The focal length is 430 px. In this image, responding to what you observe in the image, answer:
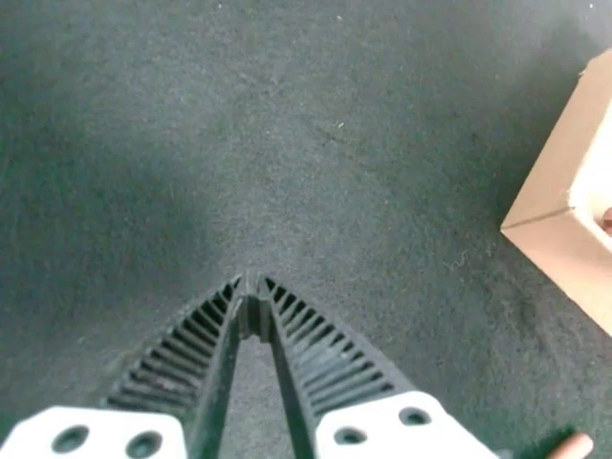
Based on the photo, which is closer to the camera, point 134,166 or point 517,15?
point 134,166

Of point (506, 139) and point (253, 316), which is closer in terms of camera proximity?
point (253, 316)

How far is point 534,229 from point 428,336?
0.212ft

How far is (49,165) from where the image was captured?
0.491 feet

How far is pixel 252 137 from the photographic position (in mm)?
177

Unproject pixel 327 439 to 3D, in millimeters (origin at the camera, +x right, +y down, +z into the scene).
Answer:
(5, 35, 71)

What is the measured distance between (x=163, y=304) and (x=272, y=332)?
54mm

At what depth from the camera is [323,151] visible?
18.5 cm

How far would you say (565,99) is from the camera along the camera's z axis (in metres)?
0.244

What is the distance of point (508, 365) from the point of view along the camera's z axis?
185mm

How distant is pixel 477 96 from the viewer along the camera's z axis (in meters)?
0.223

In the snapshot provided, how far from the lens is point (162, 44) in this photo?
0.175 m

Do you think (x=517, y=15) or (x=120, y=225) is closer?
(x=120, y=225)

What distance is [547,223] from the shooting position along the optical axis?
0.177 m

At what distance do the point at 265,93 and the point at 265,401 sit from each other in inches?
4.77

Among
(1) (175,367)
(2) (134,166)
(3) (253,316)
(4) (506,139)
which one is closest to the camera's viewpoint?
(1) (175,367)

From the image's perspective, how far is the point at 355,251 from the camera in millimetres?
177

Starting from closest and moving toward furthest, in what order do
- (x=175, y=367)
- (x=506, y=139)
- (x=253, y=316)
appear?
(x=175, y=367), (x=253, y=316), (x=506, y=139)

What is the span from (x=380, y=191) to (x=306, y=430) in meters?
0.127

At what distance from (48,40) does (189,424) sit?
0.498 ft

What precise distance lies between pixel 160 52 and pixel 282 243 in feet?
0.297

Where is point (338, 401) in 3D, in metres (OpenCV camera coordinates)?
(0.008, 0.034, 0.082)

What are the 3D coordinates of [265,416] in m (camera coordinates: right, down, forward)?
(-0.010, 0.066, 0.149)
